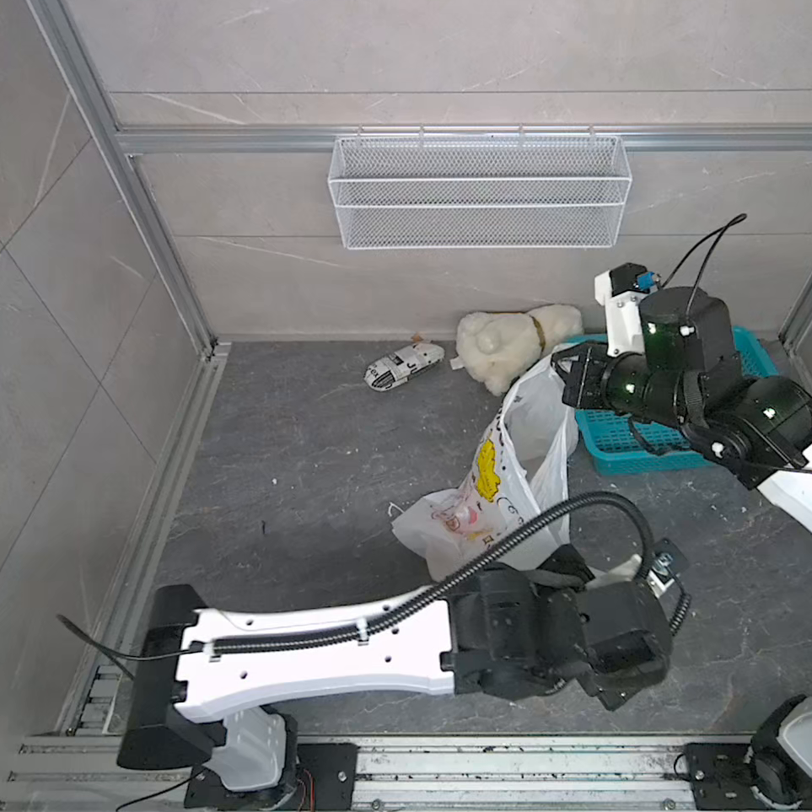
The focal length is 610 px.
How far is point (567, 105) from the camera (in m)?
0.912
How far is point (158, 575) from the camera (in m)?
0.929
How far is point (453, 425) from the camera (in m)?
1.096
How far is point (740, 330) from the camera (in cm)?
109.8
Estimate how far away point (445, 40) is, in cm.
84.1
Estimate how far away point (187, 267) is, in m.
1.143
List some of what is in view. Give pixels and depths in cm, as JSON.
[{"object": "small white toy car", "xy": [394, 369], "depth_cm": 113.7}, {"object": "white plush bear toy", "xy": [495, 348], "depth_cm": 106.4}, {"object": "white wire mesh basket", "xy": [573, 198], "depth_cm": 90.3}]
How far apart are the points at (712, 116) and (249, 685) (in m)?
0.949
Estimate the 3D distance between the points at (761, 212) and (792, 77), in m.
0.228
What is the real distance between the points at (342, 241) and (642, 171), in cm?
48.8
